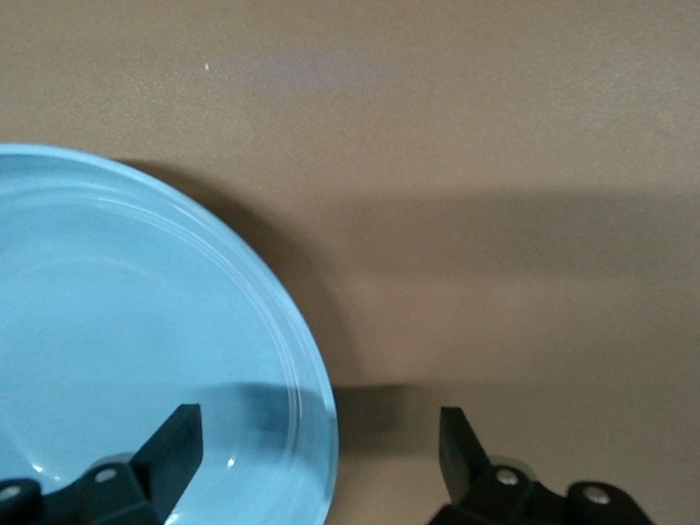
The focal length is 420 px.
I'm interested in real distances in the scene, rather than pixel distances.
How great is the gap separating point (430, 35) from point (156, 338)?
0.145 meters

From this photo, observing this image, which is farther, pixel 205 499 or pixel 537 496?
pixel 205 499

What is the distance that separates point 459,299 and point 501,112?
6.6 cm

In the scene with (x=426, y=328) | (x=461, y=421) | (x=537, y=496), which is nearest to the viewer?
(x=537, y=496)

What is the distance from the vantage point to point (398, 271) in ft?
0.505

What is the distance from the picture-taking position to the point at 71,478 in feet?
0.582

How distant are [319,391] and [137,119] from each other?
0.375 feet

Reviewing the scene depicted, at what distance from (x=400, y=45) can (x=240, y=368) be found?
5.01 inches

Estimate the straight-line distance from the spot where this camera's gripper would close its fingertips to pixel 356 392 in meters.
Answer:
0.016

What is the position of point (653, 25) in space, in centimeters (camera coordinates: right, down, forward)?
(9.4, -7.5, 13.2)

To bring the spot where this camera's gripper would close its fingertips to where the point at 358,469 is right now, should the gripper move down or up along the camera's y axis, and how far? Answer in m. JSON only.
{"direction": "down", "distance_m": 0.025}

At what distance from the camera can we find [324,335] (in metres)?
0.161

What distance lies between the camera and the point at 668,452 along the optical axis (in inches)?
6.41

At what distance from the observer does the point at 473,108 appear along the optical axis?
0.460 feet

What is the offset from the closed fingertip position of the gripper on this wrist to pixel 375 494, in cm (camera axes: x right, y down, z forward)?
(2.0, 3.7, 1.2)

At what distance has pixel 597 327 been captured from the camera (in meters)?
0.154

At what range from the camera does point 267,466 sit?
6.54 inches

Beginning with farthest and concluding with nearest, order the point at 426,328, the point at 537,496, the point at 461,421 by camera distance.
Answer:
the point at 426,328 → the point at 461,421 → the point at 537,496

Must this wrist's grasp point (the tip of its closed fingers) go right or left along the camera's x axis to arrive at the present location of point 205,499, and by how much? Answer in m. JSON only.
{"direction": "left", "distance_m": 0.050}

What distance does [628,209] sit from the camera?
144 millimetres

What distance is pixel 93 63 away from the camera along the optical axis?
0.145 meters

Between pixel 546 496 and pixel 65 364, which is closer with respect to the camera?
pixel 546 496

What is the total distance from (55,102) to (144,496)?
0.441 feet

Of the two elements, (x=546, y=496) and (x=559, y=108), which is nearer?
(x=546, y=496)

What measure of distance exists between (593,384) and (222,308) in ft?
0.465

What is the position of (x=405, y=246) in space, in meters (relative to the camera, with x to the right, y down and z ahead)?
(0.019, -0.006, 0.152)

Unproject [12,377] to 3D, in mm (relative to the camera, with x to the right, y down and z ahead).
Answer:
(-137, 46, 169)
